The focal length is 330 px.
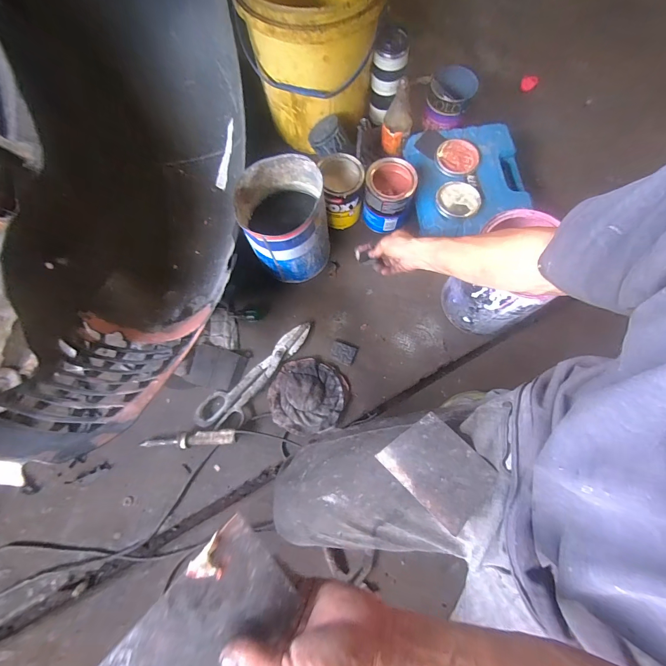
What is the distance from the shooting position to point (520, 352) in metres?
0.683

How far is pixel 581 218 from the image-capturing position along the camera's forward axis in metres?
0.298

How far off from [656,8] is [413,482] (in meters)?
1.526

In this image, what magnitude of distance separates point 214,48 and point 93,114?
306mm

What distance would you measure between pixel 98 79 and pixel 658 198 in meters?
0.944

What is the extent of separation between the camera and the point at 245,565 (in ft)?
0.822

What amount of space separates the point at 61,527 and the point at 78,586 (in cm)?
10.8

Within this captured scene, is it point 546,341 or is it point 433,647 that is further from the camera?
point 546,341

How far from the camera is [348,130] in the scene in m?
0.789

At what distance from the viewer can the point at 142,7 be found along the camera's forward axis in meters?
0.619

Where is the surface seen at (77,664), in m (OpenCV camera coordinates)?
(-0.426, 0.552, 0.546)

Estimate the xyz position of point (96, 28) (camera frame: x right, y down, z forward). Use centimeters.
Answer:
(-44.5, -57.2, 61.5)

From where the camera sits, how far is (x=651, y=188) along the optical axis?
23.6 cm

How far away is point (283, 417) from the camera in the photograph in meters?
0.628

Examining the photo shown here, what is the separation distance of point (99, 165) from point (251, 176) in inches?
19.24

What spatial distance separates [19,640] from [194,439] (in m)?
0.426

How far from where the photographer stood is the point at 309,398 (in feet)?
2.110

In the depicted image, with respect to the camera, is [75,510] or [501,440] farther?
[75,510]

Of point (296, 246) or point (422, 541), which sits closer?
point (422, 541)

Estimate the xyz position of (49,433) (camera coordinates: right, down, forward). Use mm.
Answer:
(-352, 125, 407)

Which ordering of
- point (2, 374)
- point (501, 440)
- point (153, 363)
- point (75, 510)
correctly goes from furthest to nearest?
1. point (2, 374)
2. point (75, 510)
3. point (153, 363)
4. point (501, 440)

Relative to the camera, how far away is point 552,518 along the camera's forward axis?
1.059 ft

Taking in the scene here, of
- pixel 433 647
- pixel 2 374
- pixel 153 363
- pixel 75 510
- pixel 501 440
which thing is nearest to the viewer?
pixel 433 647
